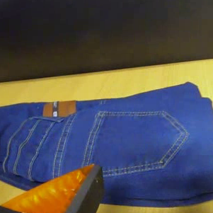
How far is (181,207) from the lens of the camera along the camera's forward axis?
0.683 feet

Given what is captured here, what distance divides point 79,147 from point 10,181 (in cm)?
13.1

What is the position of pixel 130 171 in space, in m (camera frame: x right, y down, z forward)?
(0.024, 0.083, 0.245)

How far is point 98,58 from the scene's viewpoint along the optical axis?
496 millimetres

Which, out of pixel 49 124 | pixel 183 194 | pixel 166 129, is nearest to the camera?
pixel 183 194

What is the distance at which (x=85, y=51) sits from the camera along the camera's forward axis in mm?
485

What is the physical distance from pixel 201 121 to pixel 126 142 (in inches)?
4.06

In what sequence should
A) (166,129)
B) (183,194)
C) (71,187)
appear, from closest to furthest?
1. (71,187)
2. (183,194)
3. (166,129)

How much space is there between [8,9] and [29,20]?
0.196ft

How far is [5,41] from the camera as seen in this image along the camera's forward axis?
1.650 feet

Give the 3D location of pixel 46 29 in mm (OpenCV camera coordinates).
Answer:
(-136, -179, 450)

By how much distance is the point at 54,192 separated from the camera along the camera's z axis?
0.12 m

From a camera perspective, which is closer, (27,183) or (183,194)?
(183,194)

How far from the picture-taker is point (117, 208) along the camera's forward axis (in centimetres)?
23.4

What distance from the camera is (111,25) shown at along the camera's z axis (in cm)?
41.3

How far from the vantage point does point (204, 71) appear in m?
0.41

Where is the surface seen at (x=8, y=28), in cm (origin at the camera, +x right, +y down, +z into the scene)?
(-23.5, -19.0, 46.2)

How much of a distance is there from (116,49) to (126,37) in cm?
4.3

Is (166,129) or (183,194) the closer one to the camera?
(183,194)

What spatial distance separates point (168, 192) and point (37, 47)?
1.454 feet

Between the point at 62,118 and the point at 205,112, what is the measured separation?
8.78 inches

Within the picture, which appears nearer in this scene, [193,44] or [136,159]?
[136,159]

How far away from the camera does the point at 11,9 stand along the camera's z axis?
415mm
